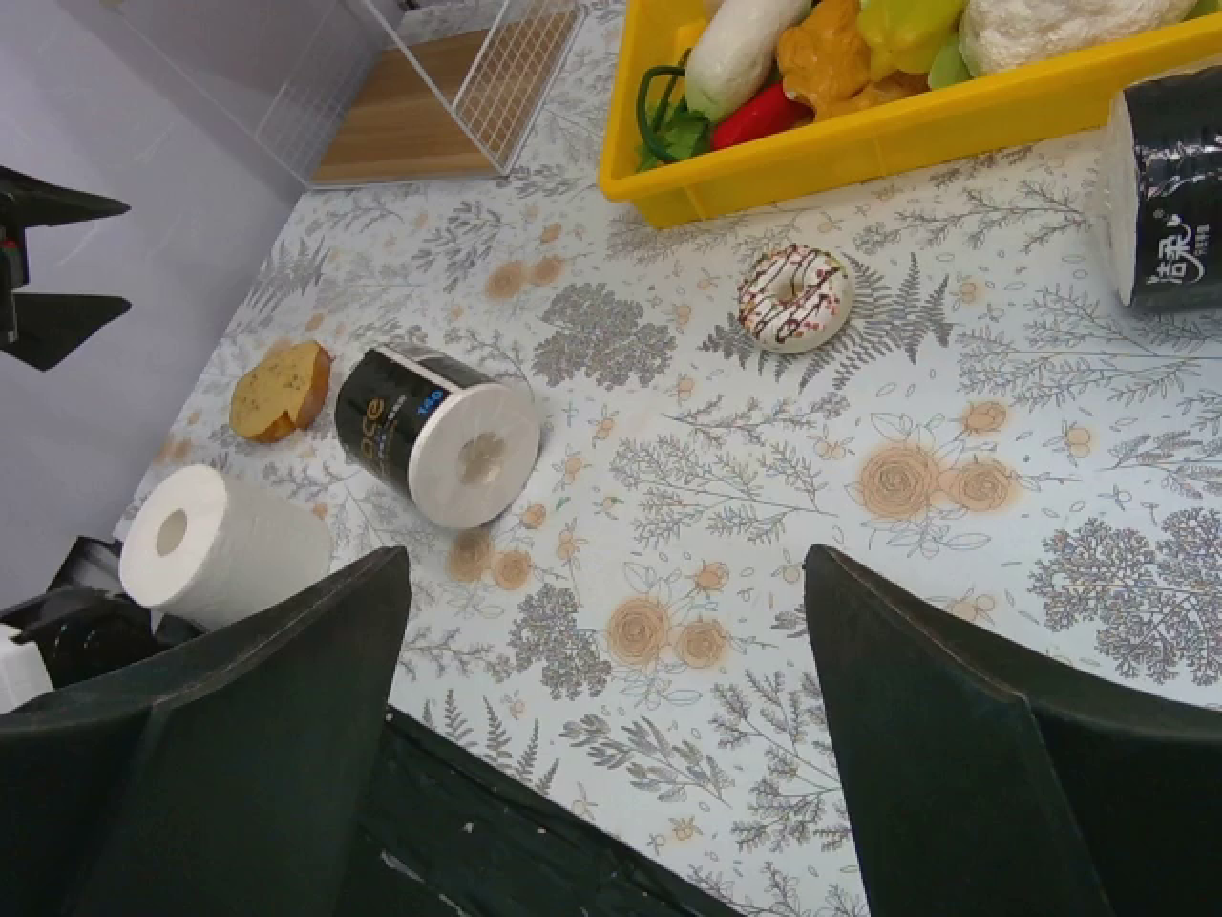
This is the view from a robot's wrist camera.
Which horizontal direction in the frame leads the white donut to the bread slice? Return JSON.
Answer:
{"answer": "left"}
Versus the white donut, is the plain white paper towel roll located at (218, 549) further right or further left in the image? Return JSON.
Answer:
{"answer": "left"}
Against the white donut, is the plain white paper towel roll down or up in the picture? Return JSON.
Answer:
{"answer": "down"}
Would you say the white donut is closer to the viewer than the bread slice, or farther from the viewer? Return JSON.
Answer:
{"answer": "closer"}
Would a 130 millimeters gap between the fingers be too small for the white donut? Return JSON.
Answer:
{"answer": false}
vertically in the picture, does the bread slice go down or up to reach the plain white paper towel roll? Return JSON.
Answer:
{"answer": "down"}
